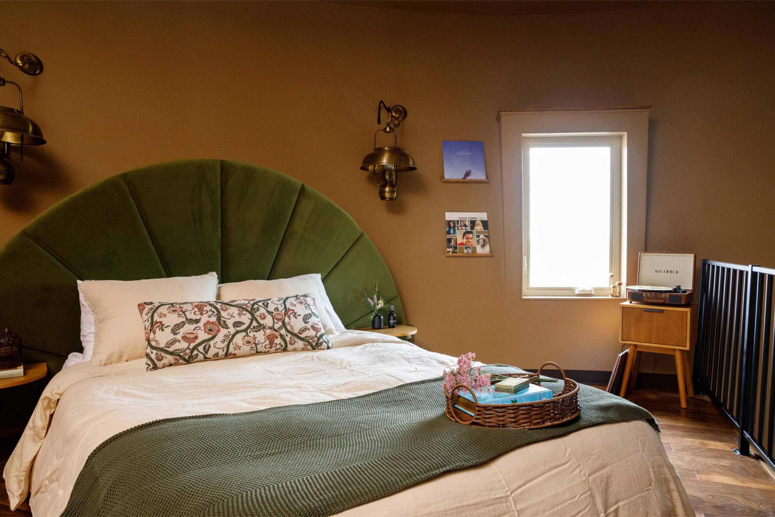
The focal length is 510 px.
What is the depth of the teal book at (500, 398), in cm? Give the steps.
Opposite edges: (454, 402), (552, 396)
True size ≈ 29.8 cm
Apparent size = √((552 − 454)² + (402 − 396)²) = 98 px
Distance = focal length × true size / apparent size = 510 × 29.8 / 98 = 155.1 cm
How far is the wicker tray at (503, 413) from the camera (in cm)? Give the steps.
Opposite edges: (448, 417), (579, 385)
True size ≈ 38.9 cm
Apparent size = √((579 − 448)² + (417 − 385)²) = 135 px
Distance = focal length × true size / apparent size = 510 × 38.9 / 135 = 147.0 cm
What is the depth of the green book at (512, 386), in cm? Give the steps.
Opposite edges: (494, 385), (528, 385)
True size ≈ 10.9 cm
Apparent size = 528 − 494 = 34 px
Distance = focal length × true size / apparent size = 510 × 10.9 / 34 = 163.5 cm
